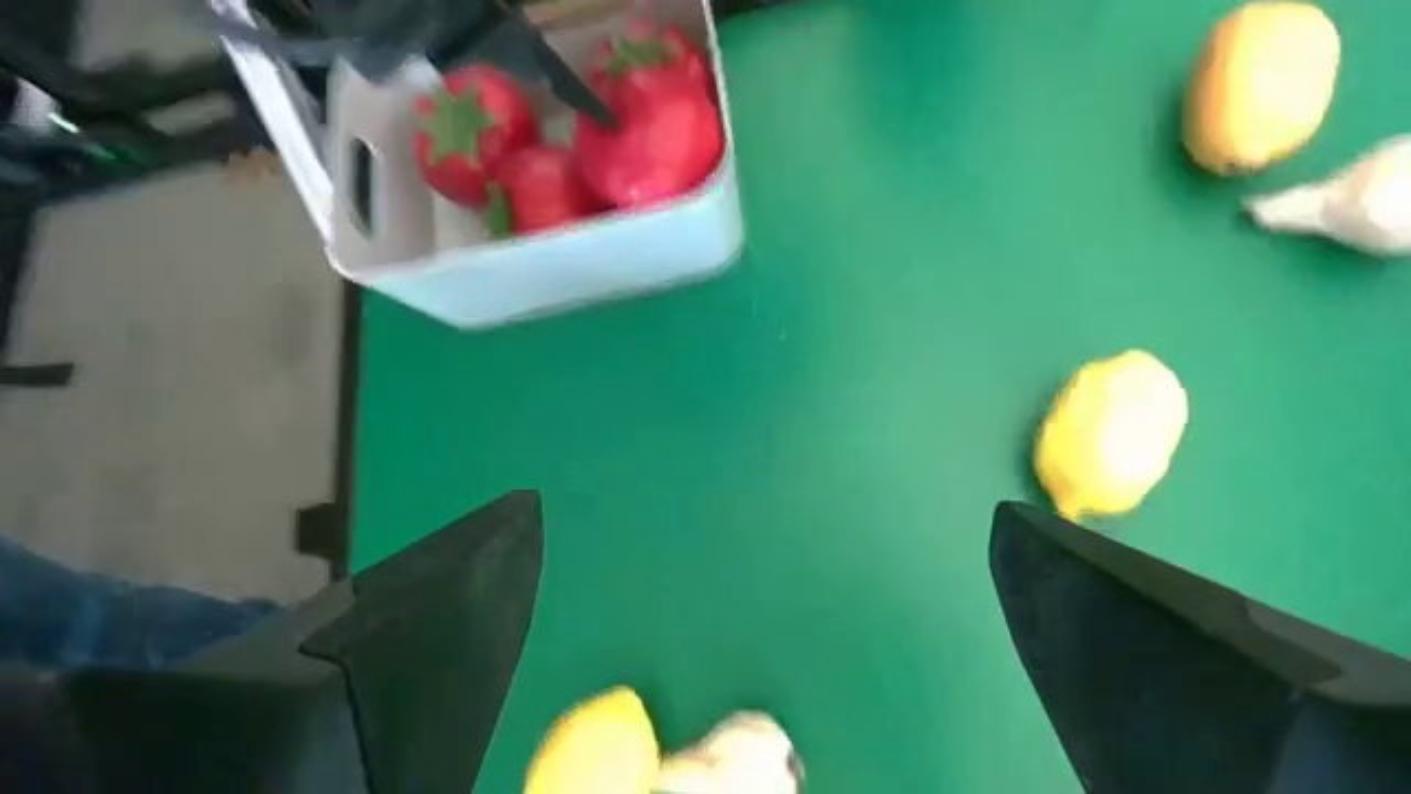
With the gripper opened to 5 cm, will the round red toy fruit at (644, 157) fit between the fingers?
No
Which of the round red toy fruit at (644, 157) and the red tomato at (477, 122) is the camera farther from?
red tomato
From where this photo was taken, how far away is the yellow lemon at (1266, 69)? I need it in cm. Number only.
29.2
